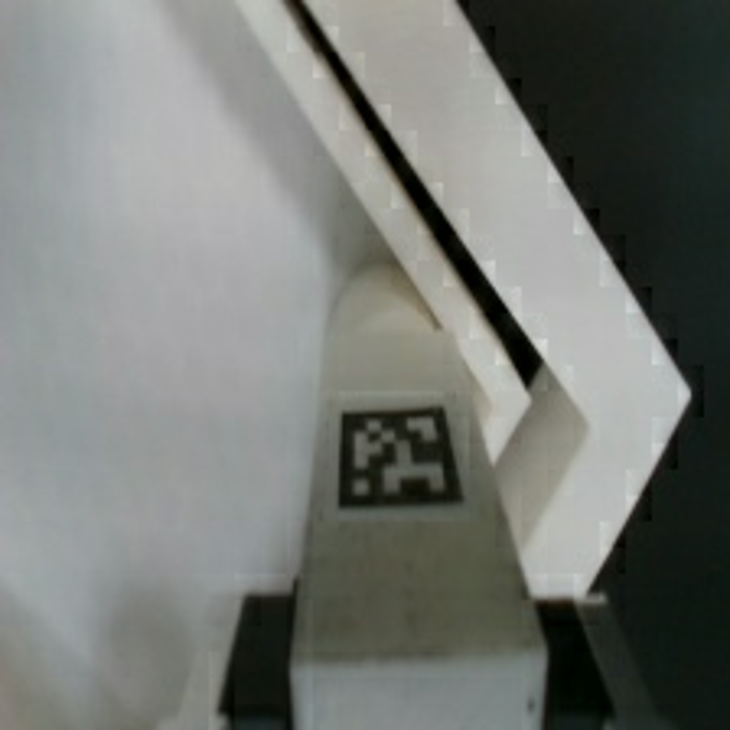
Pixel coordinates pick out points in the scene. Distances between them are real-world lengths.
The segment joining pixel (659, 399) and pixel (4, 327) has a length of 7.0 inches.
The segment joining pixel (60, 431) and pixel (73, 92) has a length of 2.2 inches.
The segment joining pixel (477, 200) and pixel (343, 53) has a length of 1.4 inches.
